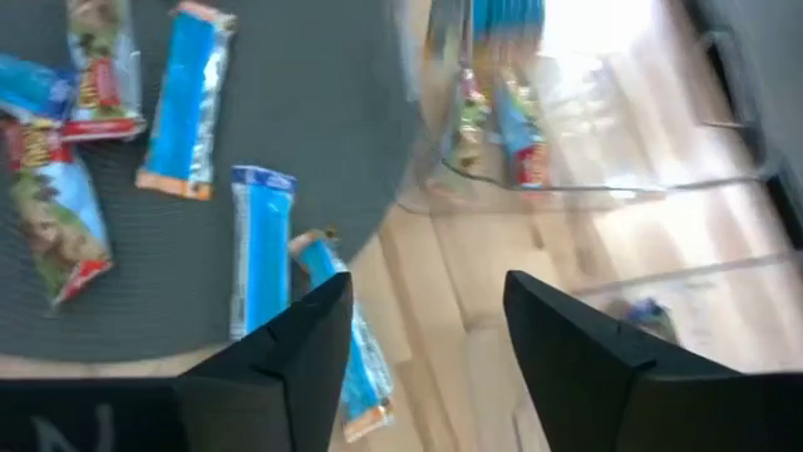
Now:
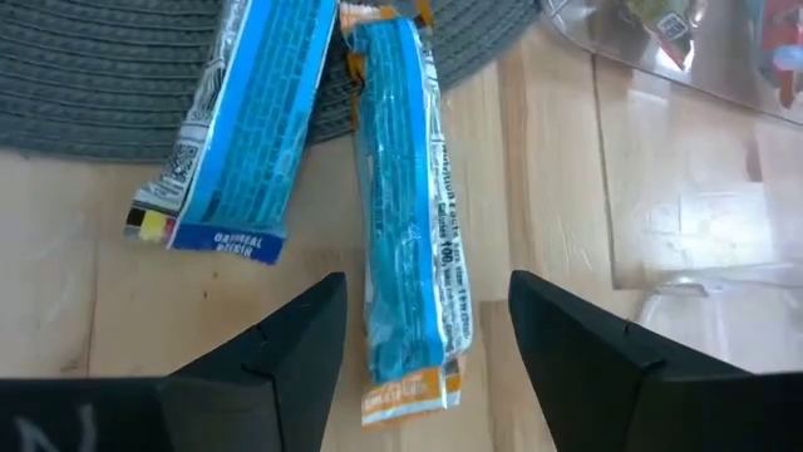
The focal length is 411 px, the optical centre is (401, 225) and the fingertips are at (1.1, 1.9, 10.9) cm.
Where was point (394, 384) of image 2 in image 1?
[358, 419]
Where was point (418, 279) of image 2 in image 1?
[357, 367]
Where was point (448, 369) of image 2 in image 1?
[383, 404]
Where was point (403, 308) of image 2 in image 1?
[352, 384]
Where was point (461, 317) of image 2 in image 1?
[383, 377]
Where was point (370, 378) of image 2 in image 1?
[346, 419]
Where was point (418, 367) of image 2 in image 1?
[367, 408]
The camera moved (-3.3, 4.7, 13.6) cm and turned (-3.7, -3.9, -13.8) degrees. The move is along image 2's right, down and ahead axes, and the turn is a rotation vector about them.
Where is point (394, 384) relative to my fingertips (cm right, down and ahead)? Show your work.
Same point in image 1: (358, 419)
Lens distortion: small
With the camera's turn undone = (358, 419) rotated by (3.7, 3.9, 13.8) degrees = (346, 374)
Shift in x = 346 - 394 = -48 px
Pixels from centre = 346 - 401 = -55 px
Depth = (focal length × move right - pixels from centre × move ahead) / shift = (411 × (-3.3) - (-55) × 13.6) / (-48) = (-1356.3 - (-748)) / (-48) = -608.3 / (-48) = 12.7 cm
Right of the camera = (x - centre x) × depth / focal length = (394 - 401) × 12.7 / 411 = -0.2 cm
Down from the camera = (y - centre y) × depth / focal length = (384 - 225) × 12.7 / 411 = 4.9 cm
Offset = (right, down, depth) - fingertips = (-0.2, 4.9, 12.7) - (1.1, 1.9, 10.9) = (-1.3, 3.0, 1.8) cm
Between the fingers? no
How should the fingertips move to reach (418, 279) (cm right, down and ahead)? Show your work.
Same point in image 1: (357, 367)
Lens distortion: small
With the camera's turn undone = (357, 367) rotated by (3.7, 3.9, 13.8) degrees = (357, 326)
Shift in x = 357 - 418 = -61 px
Pixels from centre = 357 - 401 = -44 px
Depth = (focal length × move right - pixels from centre × move ahead) / shift = (411 × (-3.3) - (-44) × 13.6) / (-61) = (-1356.3 - (-598.4)) / (-61) = -757.9 / (-61) = 12.4 cm
Right of the camera = (x - centre x) × depth / focal length = (418 - 401) × 12.4 / 411 = 0.5 cm
Down from the camera = (y - centre y) × depth / focal length = (279 - 225) × 12.4 / 411 = 1.6 cm
Offset = (right, down, depth) - fingertips = (0.5, 1.6, 12.4) - (1.1, 1.9, 10.9) = (-0.6, -0.3, 1.5) cm
Between the fingers? no
